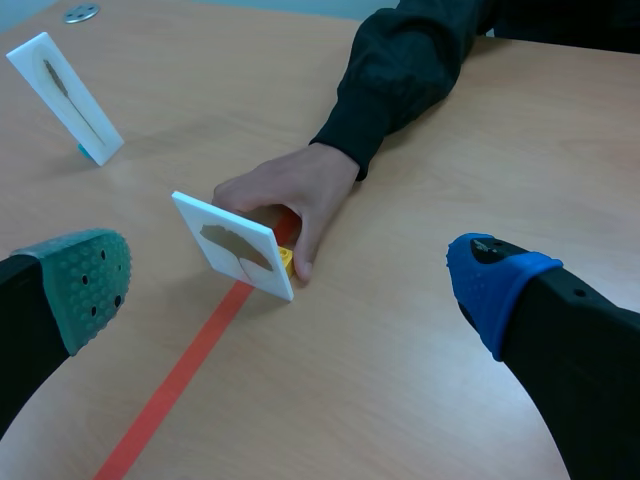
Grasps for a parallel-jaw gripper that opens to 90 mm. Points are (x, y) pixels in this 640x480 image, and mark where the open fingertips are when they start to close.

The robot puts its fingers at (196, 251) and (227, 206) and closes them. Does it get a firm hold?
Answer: Yes

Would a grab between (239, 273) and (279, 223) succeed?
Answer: Yes

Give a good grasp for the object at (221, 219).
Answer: [[199, 254], [238, 208]]

